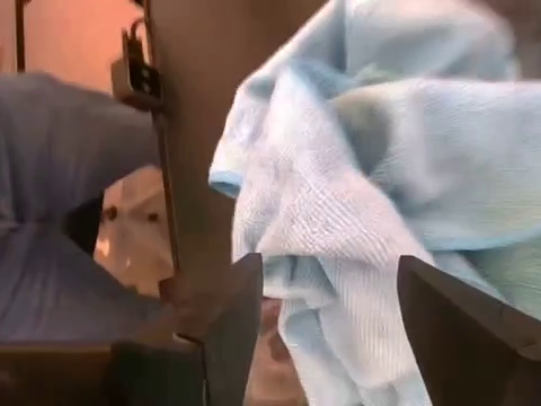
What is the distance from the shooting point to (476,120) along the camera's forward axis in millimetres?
140

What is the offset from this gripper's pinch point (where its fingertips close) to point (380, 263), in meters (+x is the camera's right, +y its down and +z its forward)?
(0.022, 0.004, 0.027)

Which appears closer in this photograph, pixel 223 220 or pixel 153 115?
pixel 223 220

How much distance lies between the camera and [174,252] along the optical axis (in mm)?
392

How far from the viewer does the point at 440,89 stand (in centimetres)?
14.2

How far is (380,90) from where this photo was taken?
15.1 centimetres

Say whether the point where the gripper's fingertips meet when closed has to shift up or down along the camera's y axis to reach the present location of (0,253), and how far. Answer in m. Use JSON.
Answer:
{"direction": "down", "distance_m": 0.059}

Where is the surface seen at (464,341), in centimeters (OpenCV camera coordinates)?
(3.8, 2.7, 6.8)

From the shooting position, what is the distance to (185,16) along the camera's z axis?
0.42m

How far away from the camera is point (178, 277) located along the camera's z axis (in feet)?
1.27

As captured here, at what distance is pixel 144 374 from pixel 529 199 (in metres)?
0.16

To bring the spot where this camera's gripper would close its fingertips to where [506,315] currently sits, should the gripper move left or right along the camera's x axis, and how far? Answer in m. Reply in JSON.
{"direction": "right", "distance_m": 0.026}

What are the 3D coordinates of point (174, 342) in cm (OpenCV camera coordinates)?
(-1.5, 2.2, 5.8)

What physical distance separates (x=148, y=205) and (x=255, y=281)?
139.4 centimetres

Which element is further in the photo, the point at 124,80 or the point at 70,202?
the point at 70,202

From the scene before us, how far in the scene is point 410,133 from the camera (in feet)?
0.48

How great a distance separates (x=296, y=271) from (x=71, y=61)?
2088 mm

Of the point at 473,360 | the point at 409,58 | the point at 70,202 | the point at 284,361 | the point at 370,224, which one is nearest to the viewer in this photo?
the point at 473,360

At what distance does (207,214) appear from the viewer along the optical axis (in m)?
0.38

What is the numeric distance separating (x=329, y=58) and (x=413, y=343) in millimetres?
167

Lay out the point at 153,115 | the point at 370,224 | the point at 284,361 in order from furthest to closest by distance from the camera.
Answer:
the point at 153,115 → the point at 284,361 → the point at 370,224

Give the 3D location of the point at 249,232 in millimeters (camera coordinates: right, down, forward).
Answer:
(-9, 13, 163)

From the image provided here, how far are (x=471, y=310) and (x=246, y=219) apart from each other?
0.11 metres

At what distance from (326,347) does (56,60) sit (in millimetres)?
2200

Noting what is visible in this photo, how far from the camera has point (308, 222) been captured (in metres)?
0.14

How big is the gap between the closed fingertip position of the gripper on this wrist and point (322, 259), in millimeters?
36

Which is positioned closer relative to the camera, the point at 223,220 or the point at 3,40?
the point at 223,220
